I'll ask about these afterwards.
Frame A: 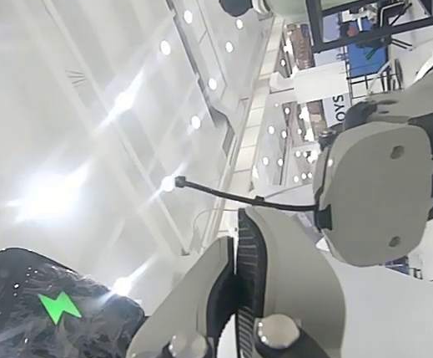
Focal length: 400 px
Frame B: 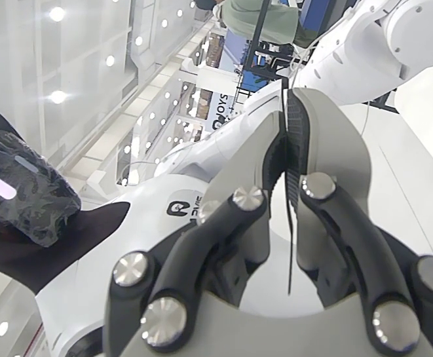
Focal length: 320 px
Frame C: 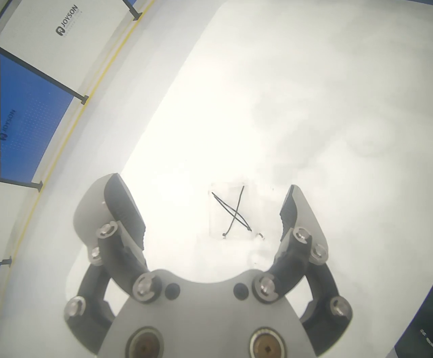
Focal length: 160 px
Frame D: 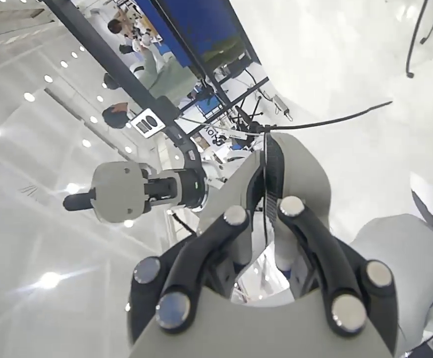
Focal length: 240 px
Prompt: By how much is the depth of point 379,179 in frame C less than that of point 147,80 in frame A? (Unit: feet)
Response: 18.6 feet

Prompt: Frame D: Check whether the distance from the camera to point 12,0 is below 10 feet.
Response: no

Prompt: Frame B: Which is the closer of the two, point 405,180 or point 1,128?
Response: point 1,128

